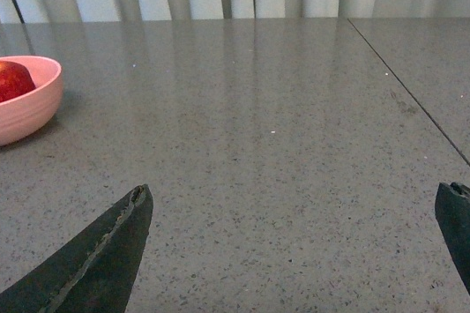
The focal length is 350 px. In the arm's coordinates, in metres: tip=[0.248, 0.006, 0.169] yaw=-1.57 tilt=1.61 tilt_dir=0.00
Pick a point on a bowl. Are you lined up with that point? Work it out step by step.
Bowl: pixel (12, 114)
Where the gripper would land if lowered vertically: below the image
Offset right in the image: about -0.226 m
Offset up in the image: about 0.196 m
Image right, in the arm's axes = (cos(yaw), sin(yaw)) = (cos(-1.57), sin(-1.57)) = (0.001, -1.000)
Image up, in the arm's axes = (-sin(yaw), cos(yaw)) = (1.000, 0.001)
Move = offset right * image right + offset up * image up = -0.226 * (0.001, -1.000) + 0.196 * (1.000, 0.001) = (0.196, 0.226) m
Target = tip + move = (0.248, 0.006) + (0.196, 0.226) = (0.444, 0.232) m
Length of the move = sqrt(0.196^2 + 0.226^2) = 0.299 m
Lined up (within 0.02 m)? 0.299 >= 0.02, so no
